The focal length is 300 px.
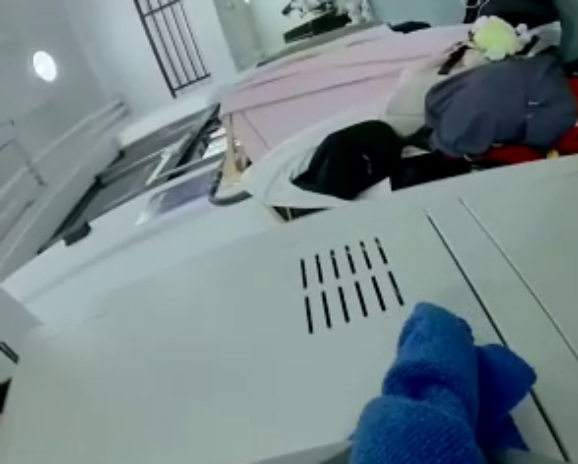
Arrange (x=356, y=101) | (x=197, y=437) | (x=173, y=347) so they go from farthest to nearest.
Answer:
(x=356, y=101) → (x=173, y=347) → (x=197, y=437)

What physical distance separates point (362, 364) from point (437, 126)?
74.1 cm

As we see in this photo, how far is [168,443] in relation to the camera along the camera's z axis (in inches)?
5.47

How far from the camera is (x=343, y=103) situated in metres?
0.881

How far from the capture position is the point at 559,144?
1.783 feet

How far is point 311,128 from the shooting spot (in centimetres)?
79.2

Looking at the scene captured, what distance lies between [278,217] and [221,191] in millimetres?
194

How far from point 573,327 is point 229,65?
5.659 m

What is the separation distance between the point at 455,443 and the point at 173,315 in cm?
20.4

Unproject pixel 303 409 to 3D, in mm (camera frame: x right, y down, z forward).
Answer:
(2, 79, 122)

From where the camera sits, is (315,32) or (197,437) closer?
(197,437)

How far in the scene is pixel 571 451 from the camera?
0.180 feet

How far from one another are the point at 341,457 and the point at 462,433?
0.040m

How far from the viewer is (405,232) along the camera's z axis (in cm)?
18.9

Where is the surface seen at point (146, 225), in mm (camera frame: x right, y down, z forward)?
(-699, -49, 1543)

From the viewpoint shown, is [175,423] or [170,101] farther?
[170,101]

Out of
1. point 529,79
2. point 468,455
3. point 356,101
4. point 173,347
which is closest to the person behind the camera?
point 468,455

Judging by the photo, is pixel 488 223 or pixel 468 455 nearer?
pixel 468 455

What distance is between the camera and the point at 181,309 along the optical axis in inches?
8.63

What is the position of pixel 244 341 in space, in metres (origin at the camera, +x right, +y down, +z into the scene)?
(-0.028, 0.061, 0.170)

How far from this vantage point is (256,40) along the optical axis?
17.280ft

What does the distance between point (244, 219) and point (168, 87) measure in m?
4.833

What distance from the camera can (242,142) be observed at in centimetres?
97.5
